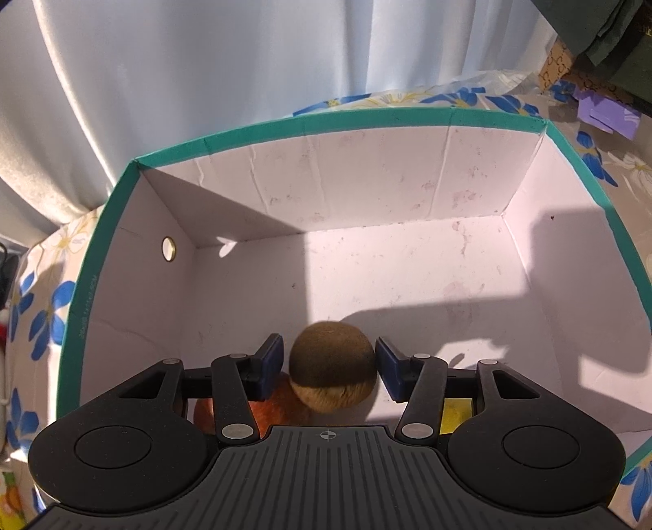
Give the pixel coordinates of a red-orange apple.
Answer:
[281,403]

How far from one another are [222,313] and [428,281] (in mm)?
156

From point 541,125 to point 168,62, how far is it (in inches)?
12.91

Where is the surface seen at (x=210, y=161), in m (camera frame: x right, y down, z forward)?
(-0.072, -0.068, 0.173)

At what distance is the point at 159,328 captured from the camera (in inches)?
7.30

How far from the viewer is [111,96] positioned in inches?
8.16

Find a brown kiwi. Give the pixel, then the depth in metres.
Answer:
[333, 366], 0.122 metres

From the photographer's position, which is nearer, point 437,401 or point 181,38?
point 437,401

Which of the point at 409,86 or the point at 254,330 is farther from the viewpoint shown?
the point at 409,86

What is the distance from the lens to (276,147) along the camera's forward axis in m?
0.17

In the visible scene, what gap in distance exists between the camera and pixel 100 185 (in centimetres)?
29.1

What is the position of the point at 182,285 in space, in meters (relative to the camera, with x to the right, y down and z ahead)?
(-0.114, 0.012, 0.224)

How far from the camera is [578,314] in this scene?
0.15 meters

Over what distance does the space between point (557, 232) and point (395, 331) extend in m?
0.14

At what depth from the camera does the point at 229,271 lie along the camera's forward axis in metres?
0.24

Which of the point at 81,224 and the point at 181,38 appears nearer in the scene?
the point at 181,38

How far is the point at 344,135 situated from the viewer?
169 millimetres

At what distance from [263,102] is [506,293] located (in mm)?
327

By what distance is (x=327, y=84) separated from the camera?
0.33m
